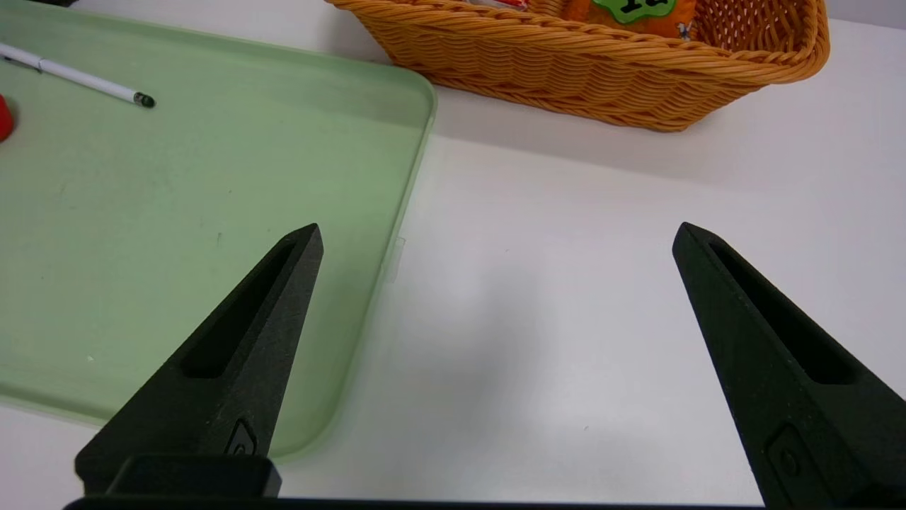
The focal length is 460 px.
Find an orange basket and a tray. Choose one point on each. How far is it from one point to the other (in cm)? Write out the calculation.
Orange basket: pixel (618, 76), depth ≈ 27.6 cm
Tray: pixel (152, 195), depth ≈ 29.2 cm
Difference across the image ≈ 30.1 cm
Depth difference = 29.2 − 27.6 = 1.6 cm
Total distance = √(difference across the image² + depth difference²) = √(30.1² + 1.6²) = 30.1 cm
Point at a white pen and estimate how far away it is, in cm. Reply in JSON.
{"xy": [73, 73], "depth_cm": 32.8}
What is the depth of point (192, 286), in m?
0.266
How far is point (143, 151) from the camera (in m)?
0.307
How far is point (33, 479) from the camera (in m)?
0.221
